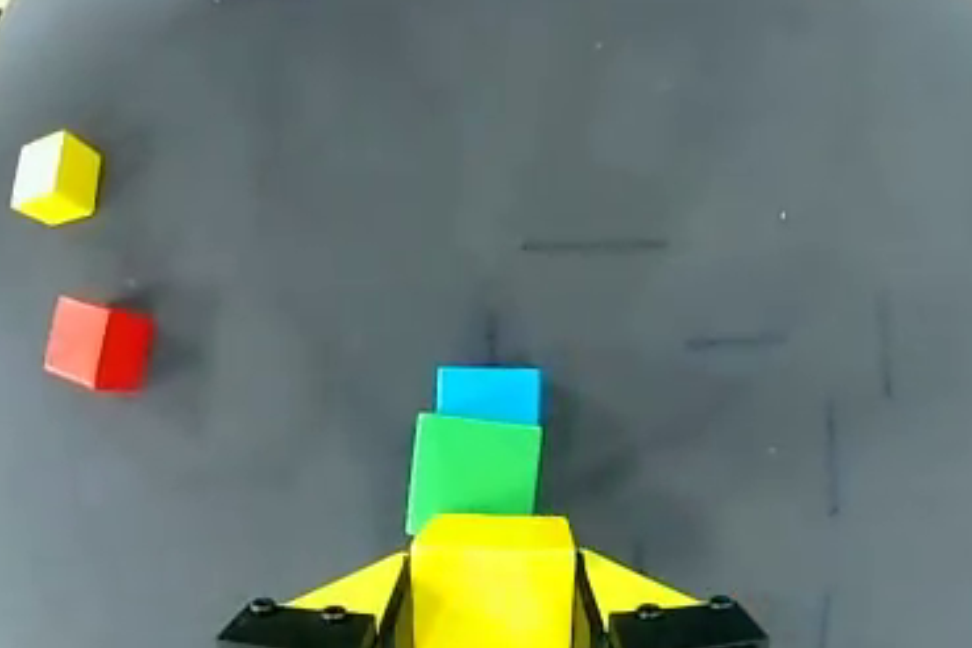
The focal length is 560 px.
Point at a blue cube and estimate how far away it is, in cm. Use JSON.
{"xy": [470, 391], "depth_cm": 15.8}
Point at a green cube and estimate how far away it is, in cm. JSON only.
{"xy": [475, 467], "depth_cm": 12.9}
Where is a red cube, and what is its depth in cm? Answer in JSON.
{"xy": [101, 343], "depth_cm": 15.7}
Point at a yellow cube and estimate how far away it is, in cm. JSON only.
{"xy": [59, 167], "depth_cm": 16.1}
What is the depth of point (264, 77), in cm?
19.5
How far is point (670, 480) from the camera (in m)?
0.187
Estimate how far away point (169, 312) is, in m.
0.187
